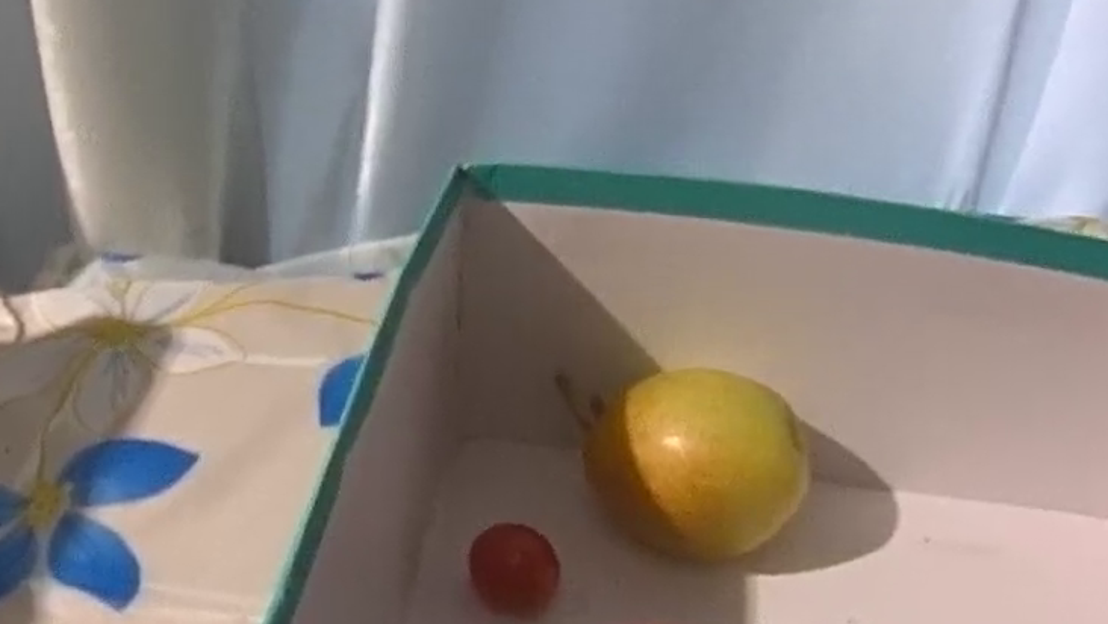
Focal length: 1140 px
When the wrist drifts left in the image from above the red cherry tomato near (513, 567), is it going away from or toward the yellow fruit near (700, 465)? Away from
If the red cherry tomato near (513, 567) and the yellow fruit near (700, 465) traded places in a tray, with the red cherry tomato near (513, 567) moving to where the yellow fruit near (700, 465) is, which way in the image would the red cherry tomato near (513, 567) move, left or right? Right
Suppose a fan blew on the teal box near (1078, 452) from the side that faces the centre of the picture. Which way would it get pushed, right or left? Right
